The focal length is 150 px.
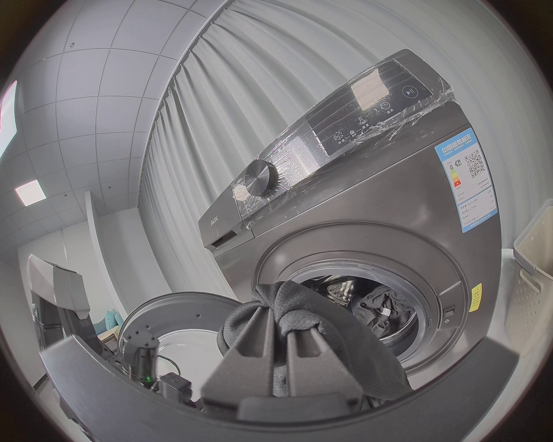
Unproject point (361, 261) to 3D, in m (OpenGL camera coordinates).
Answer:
(0.126, -0.061, -0.202)

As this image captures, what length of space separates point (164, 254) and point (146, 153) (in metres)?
1.910

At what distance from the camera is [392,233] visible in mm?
165

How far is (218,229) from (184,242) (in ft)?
5.485

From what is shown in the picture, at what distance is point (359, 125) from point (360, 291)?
559mm

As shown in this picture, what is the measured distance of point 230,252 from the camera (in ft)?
1.176

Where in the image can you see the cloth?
(346, 339)

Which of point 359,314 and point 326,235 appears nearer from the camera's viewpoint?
point 326,235

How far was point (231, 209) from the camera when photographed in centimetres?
30.4

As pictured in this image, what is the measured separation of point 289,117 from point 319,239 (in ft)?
2.515

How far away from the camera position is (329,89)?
540 mm

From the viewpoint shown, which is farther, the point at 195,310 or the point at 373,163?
the point at 195,310

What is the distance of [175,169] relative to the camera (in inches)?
54.80

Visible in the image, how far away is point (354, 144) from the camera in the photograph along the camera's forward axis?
15.0 cm

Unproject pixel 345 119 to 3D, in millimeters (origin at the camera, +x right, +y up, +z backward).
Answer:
(83, 124, -152)

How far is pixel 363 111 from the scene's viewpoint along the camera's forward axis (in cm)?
13.7

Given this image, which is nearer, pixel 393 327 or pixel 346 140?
pixel 346 140

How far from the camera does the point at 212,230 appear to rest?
36.4 centimetres
